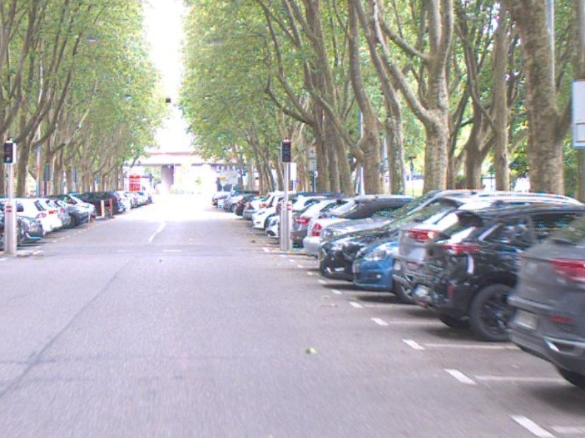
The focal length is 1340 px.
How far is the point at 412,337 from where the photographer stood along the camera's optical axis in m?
14.6

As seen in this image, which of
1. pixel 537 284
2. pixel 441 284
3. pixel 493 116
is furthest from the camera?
pixel 493 116

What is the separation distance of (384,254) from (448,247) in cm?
478

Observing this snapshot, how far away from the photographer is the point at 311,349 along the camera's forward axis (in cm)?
1327

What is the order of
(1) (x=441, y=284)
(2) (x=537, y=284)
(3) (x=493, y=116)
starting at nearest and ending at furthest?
1. (2) (x=537, y=284)
2. (1) (x=441, y=284)
3. (3) (x=493, y=116)

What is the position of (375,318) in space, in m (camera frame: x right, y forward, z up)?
(1.02, 16.71, -1.17)

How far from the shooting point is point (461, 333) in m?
15.1

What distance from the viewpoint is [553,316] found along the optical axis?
977cm

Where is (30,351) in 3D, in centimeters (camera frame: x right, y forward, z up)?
(-255, 1301, -123)

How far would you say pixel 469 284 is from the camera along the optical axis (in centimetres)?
1450

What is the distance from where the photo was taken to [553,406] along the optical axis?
9.88 meters

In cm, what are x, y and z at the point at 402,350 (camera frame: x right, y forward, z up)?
(106, 1321, -122)

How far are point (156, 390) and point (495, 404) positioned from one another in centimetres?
262

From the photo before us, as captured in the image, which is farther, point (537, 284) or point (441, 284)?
point (441, 284)

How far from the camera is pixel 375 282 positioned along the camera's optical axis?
64.7 ft

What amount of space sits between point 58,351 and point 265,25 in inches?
2656

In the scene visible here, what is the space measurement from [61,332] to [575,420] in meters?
7.07

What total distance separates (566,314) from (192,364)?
372 cm

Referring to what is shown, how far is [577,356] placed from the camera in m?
9.68

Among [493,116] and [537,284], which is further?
[493,116]

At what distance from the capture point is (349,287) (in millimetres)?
22360

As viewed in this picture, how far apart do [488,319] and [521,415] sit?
529 cm
